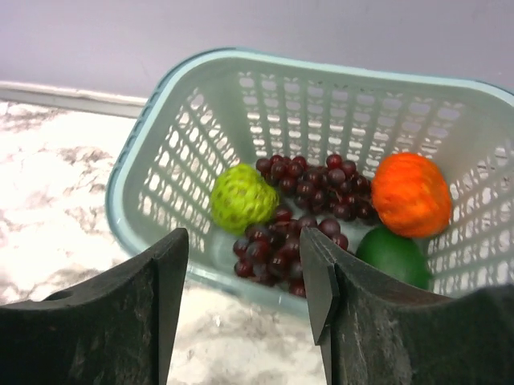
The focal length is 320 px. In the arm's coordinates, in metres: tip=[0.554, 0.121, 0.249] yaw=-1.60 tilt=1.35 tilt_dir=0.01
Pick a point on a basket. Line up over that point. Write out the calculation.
Basket: pixel (229, 107)
Spot straight below the gripper: (282, 301)
Gap right in the picture ≈ -0.036 m
Gap up in the picture ≈ 0.174 m
Picture right, in the arm's axes = (cos(yaw), sin(yaw)) = (cos(-1.60), sin(-1.60)) = (-0.029, -1.000)
Picture up, in the arm's axes = (-sin(yaw), cos(yaw)) = (1.000, -0.029)
Move = gap right × picture right + gap up × picture up = -0.036 × (-0.029, -1.000) + 0.174 × (1.000, -0.029) = (0.175, 0.031) m
New position = tip + move = (0.554, 0.121) + (0.175, 0.031) = (0.729, 0.152) m
Distance to move = √(0.175² + 0.031²) = 0.178 m
Lined up already (within 0.02 m)? 0.178 ≥ 0.02, so no
